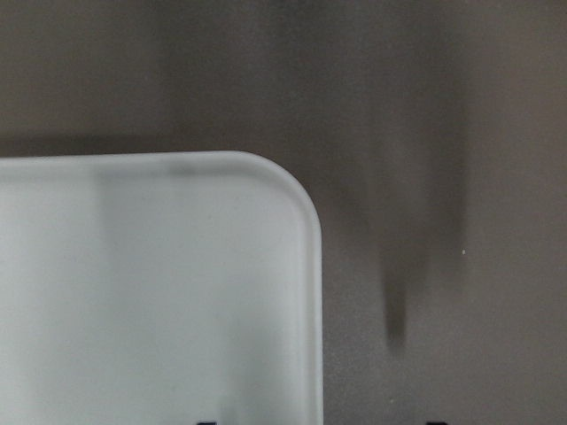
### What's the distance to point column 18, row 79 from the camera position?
approx. 16.1 centimetres

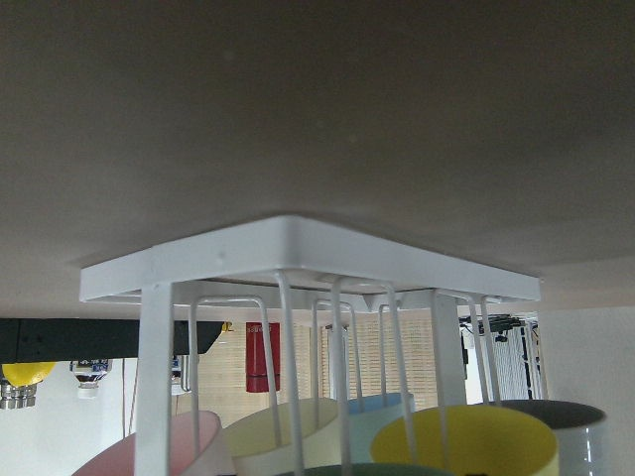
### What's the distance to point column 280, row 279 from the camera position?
approx. 15.3 centimetres

